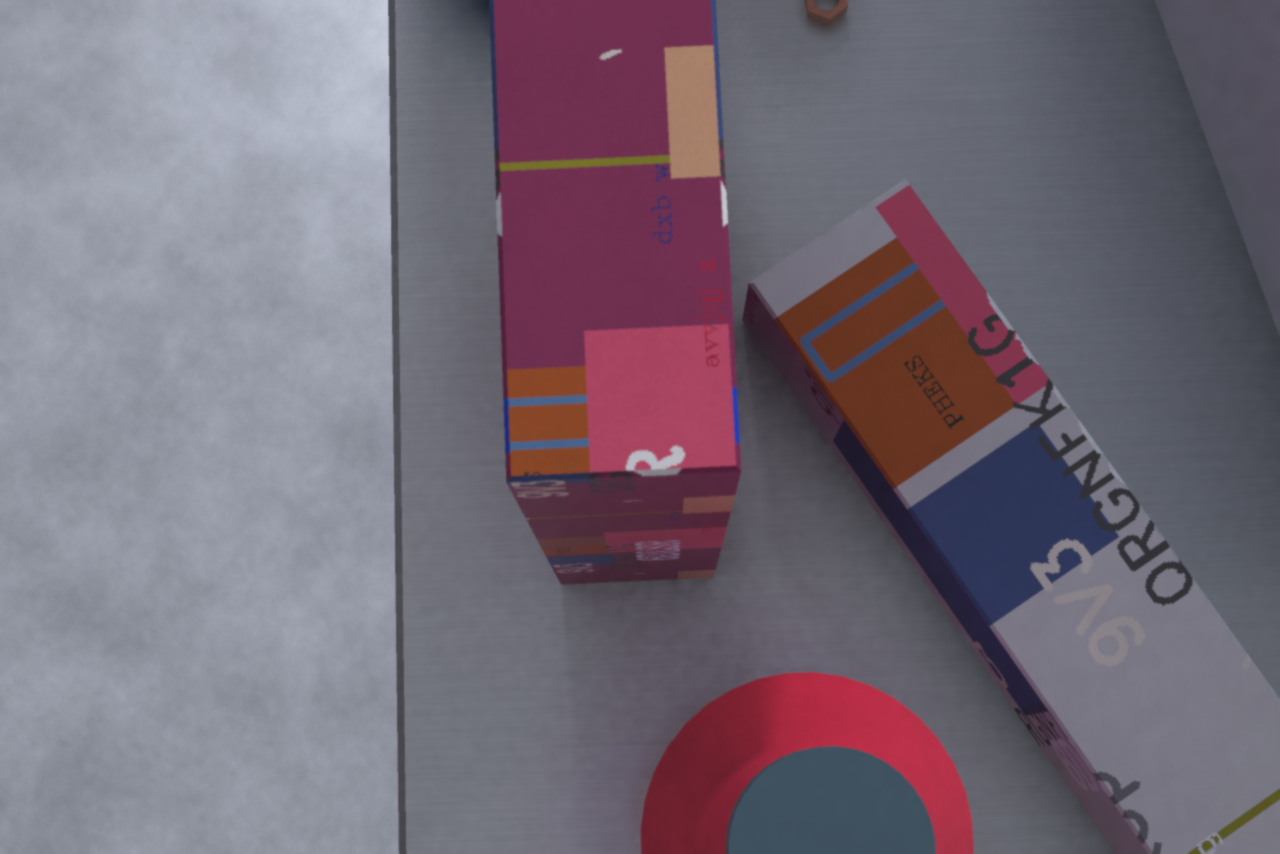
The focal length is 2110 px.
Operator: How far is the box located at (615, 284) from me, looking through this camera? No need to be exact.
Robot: 322 mm
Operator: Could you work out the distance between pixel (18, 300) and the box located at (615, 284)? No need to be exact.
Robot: 1021 mm
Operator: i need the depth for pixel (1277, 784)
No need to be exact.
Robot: 442 mm
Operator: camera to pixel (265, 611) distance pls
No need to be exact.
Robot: 1240 mm
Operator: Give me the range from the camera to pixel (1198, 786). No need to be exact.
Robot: 442 mm
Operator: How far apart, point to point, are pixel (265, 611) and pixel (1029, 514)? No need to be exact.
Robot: 849 mm
